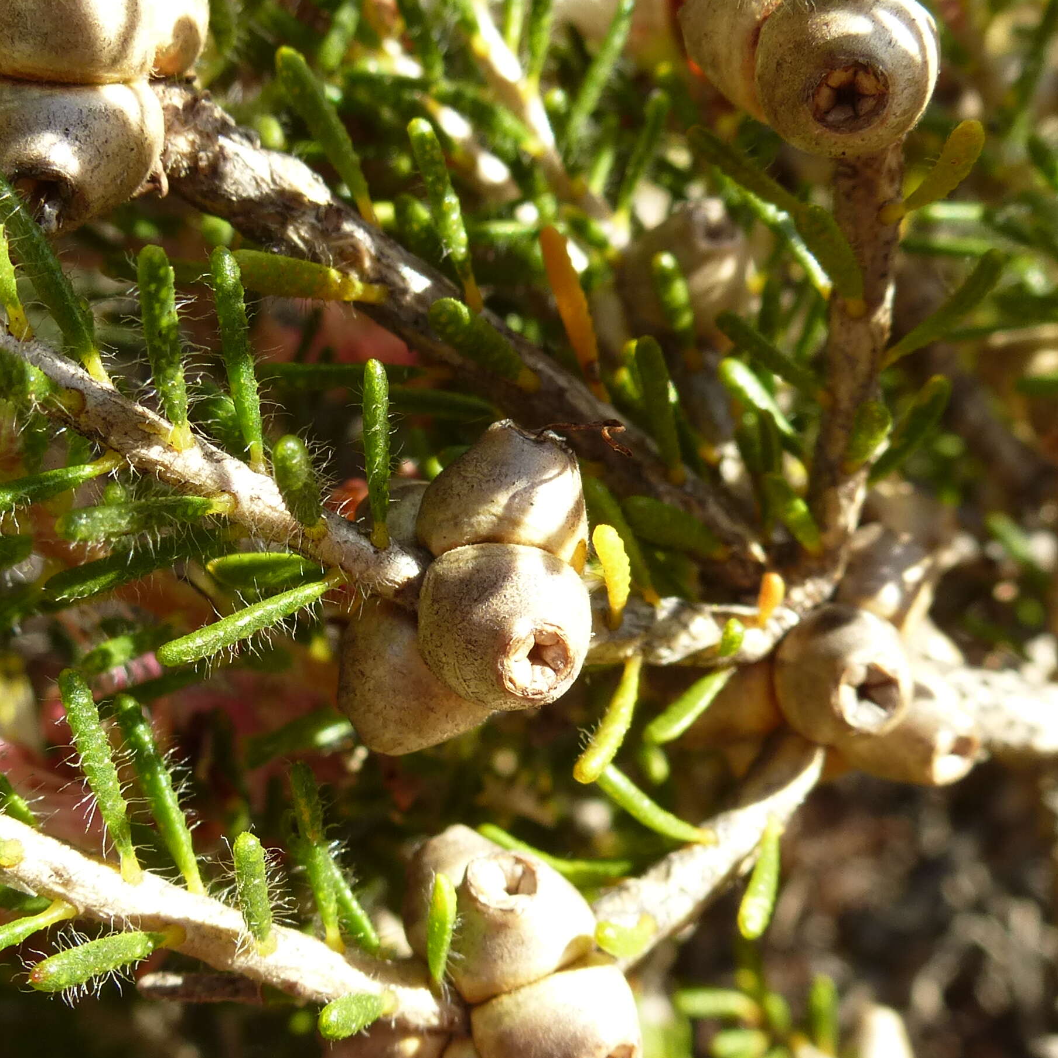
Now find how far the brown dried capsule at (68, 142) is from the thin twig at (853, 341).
Around 2.5 centimeters.
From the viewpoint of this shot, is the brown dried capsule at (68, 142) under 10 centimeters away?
Yes.
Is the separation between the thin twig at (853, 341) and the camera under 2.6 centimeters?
No.
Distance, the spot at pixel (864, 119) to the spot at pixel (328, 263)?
I get 1.8 centimeters.
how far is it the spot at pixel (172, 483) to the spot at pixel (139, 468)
~0.1 centimeters
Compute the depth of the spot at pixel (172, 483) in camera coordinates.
Its depth is about 4.6 centimeters.
